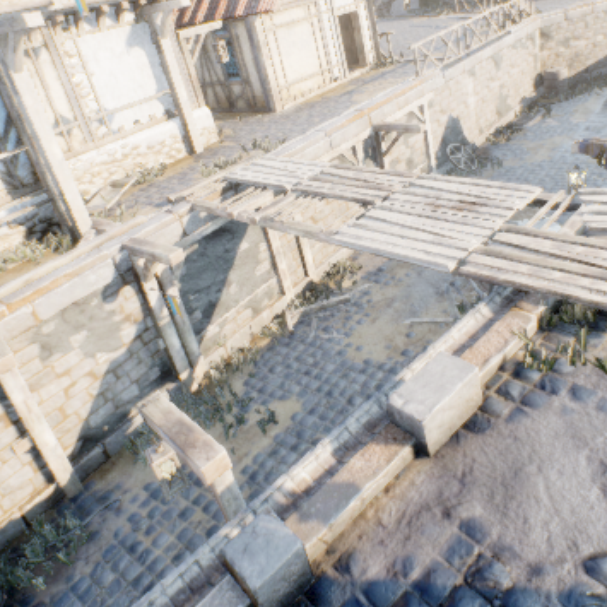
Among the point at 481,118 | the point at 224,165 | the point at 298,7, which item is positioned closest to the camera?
the point at 224,165

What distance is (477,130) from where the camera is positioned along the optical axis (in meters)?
19.0

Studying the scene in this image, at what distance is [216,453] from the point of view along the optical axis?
202 inches

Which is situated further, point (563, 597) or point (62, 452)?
point (62, 452)

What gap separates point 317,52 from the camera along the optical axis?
17.0 metres

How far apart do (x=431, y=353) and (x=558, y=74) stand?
845 inches

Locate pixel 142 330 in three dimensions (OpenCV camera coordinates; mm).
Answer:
(-2898, 402, 10508)

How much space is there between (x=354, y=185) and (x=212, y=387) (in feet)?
16.5

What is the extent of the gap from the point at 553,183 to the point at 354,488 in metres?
13.9

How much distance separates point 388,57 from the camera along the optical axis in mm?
19098

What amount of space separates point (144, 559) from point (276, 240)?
641 centimetres

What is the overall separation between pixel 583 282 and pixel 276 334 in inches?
307

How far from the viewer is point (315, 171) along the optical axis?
10293 mm

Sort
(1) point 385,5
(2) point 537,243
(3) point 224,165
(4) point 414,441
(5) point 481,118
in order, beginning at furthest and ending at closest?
(1) point 385,5, (5) point 481,118, (3) point 224,165, (2) point 537,243, (4) point 414,441

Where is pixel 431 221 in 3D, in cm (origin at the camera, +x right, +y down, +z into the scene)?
(181, -117, 744)

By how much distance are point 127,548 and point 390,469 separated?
19.3 ft

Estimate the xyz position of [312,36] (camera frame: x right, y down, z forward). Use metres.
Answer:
(0.28, -8.73, 16.69)

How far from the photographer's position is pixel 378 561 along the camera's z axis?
406 centimetres

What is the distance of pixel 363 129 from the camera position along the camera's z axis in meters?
13.8

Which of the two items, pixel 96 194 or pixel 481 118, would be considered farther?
pixel 481 118

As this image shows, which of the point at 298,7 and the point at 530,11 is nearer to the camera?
the point at 298,7

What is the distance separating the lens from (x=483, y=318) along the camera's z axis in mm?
5819

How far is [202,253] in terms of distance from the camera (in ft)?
36.4
